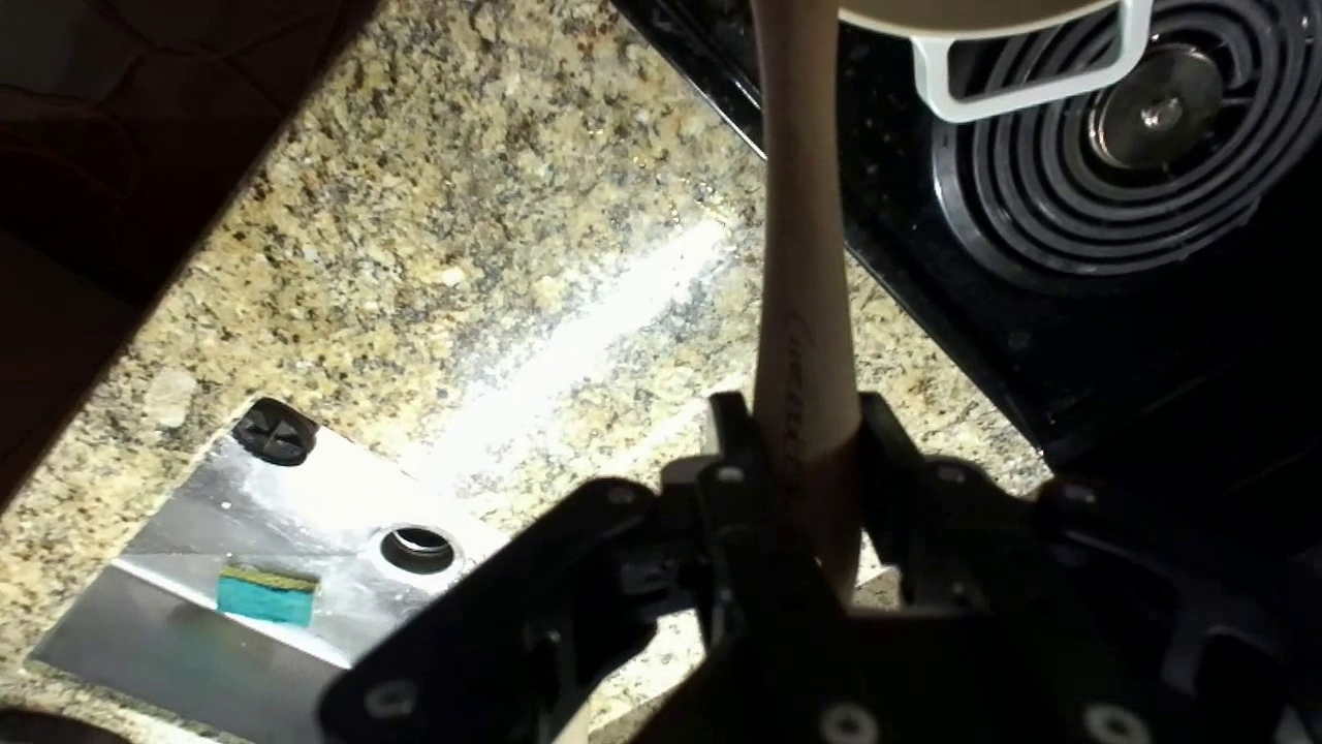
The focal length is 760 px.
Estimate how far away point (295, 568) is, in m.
0.933
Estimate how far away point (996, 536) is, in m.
0.103
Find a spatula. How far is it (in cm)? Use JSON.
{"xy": [804, 249], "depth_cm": 15.5}
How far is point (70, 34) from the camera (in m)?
1.172
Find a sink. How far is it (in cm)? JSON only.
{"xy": [335, 517], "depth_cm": 88.1}
